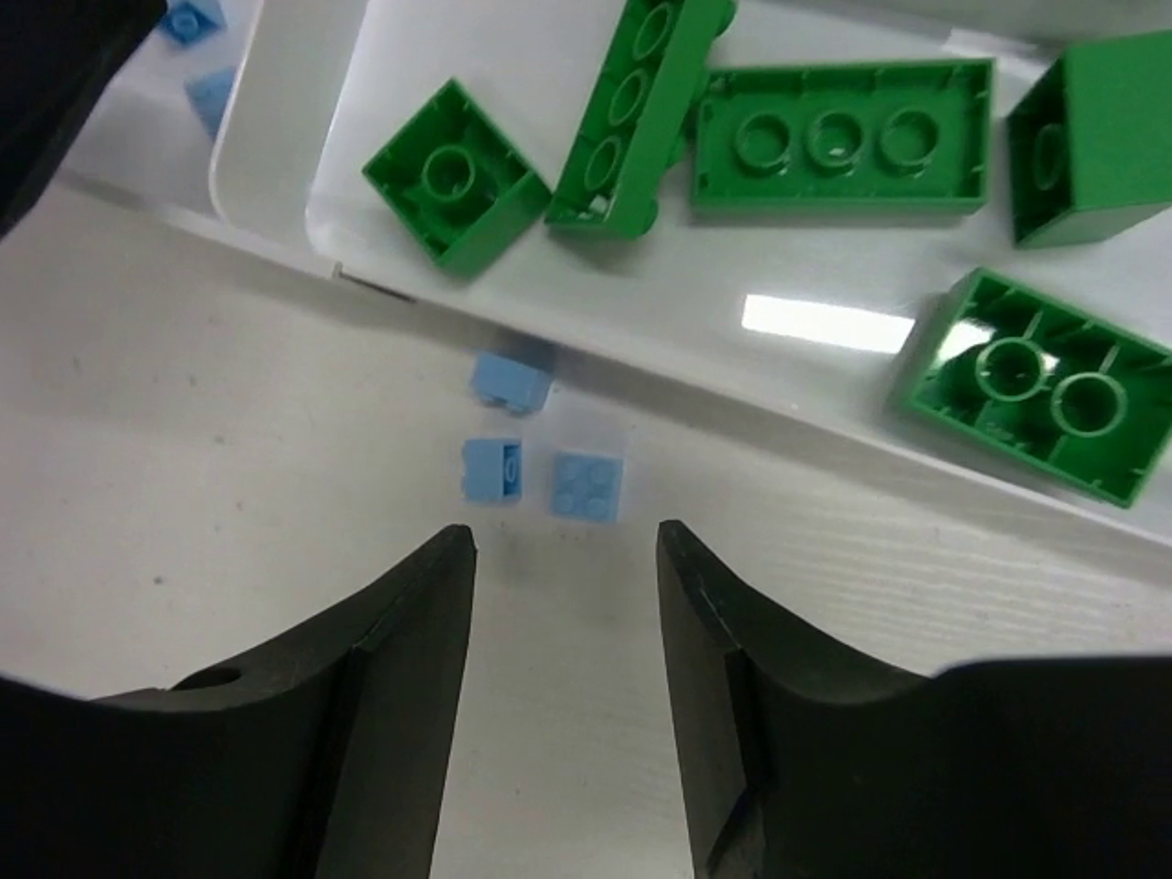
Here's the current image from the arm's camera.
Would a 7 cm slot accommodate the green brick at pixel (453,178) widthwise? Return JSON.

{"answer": true}

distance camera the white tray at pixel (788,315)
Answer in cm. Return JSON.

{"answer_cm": 17.7}

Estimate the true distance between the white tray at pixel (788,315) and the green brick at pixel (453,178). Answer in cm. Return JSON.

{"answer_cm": 8.9}

